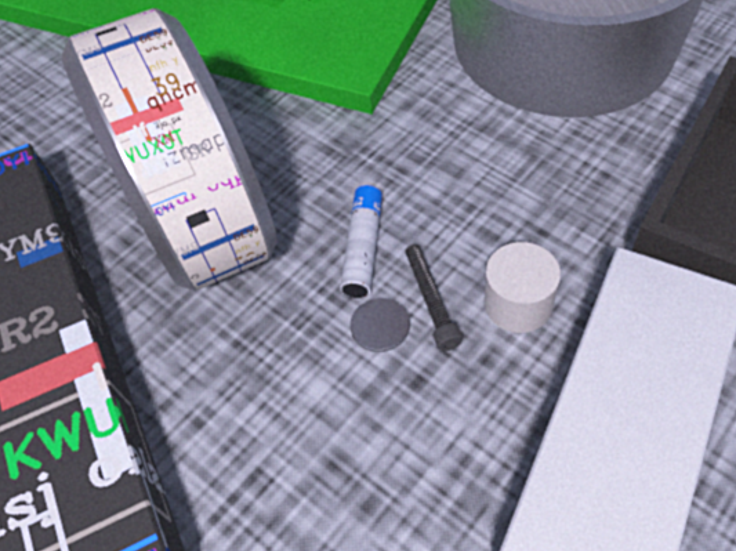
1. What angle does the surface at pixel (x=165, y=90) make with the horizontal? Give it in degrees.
~23°
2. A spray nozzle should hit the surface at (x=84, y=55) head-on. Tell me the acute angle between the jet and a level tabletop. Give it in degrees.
~86°
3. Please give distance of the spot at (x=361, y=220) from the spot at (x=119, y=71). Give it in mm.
~94 mm
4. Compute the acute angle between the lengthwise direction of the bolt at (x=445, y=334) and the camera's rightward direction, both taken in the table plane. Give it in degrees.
~74°
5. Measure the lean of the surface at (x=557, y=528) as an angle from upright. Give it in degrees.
~90°
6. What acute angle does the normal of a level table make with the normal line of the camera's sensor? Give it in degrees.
~35°
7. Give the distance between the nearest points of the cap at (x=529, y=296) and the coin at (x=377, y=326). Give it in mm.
~27 mm
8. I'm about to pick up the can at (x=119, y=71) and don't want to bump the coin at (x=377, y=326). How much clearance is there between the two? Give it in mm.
~34 mm
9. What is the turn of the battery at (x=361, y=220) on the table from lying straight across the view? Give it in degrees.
~84°
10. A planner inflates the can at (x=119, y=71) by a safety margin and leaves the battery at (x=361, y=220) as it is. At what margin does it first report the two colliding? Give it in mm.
~25 mm
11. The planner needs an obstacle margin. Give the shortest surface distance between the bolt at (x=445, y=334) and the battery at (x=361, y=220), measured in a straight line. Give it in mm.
~11 mm
